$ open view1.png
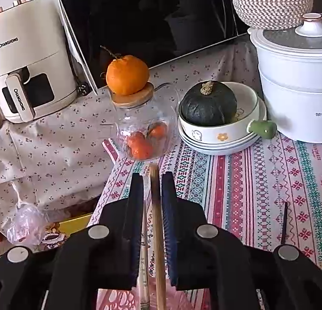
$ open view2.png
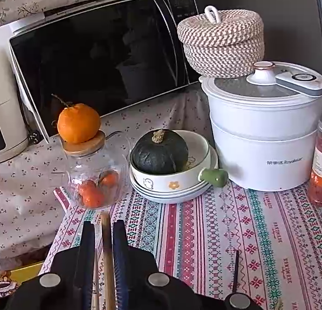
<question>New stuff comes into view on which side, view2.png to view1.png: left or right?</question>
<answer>left</answer>
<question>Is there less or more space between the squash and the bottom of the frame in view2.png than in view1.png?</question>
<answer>less</answer>
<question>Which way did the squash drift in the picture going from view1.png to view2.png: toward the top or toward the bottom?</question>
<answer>toward the bottom</answer>
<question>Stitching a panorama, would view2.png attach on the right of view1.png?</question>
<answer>yes</answer>
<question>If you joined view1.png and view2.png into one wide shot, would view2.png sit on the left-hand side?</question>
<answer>no</answer>
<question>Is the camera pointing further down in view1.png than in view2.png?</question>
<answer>yes</answer>
